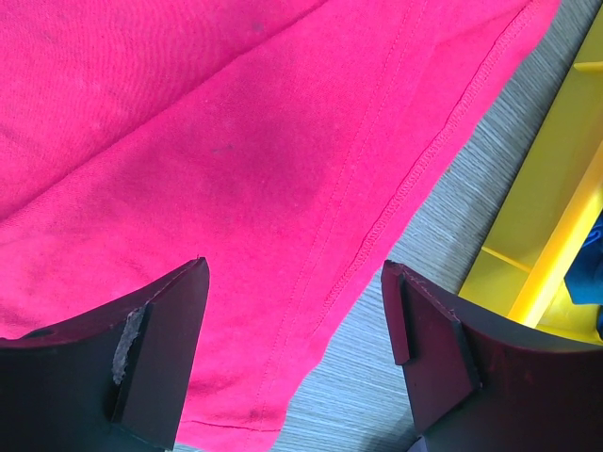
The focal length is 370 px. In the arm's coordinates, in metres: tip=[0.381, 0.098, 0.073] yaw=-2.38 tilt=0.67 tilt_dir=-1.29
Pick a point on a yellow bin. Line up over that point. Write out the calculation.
Yellow bin: pixel (549, 212)
Where the gripper would land: (262, 230)
Offset right in the image ≈ 0.165 m
Offset up in the image ≈ 0.007 m
Image right, in the arm's axes = (cos(yaw), sin(yaw)) = (cos(-2.38), sin(-2.38)) = (-0.724, -0.690)
Image up, in the arm's axes = (-sin(yaw), cos(yaw)) = (0.690, -0.724)
Move = offset right · image right + offset up · image up = 0.165 · (-0.724, -0.690) + 0.007 · (0.690, -0.724) = (-0.115, -0.119) m
Target = tip + move = (0.381, 0.098) + (-0.115, -0.119) = (0.266, -0.021) m
Distance to move = √((-0.115)² + (-0.119)²) = 0.165 m
Already lined up (within 0.02 m)? 0.165 ≥ 0.02, so no
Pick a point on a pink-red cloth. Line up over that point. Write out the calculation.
Pink-red cloth: pixel (268, 138)
Where the gripper would land: (262, 230)
Offset right in the image ≈ 0.005 m
Offset up in the image ≈ 0.048 m
Image right, in the arm's axes = (cos(yaw), sin(yaw)) = (cos(-2.38), sin(-2.38)) = (-0.724, -0.690)
Image up, in the arm's axes = (-sin(yaw), cos(yaw)) = (0.690, -0.724)
Move = offset right · image right + offset up · image up = 0.005 · (-0.724, -0.690) + 0.048 · (0.690, -0.724) = (0.029, -0.038) m
Target = tip + move = (0.381, 0.098) + (0.029, -0.038) = (0.410, 0.060) m
Distance to move = √(0.029² + (-0.038)²) = 0.048 m
Already lined up (within 0.02 m)? 0.048 ≥ 0.02, so no
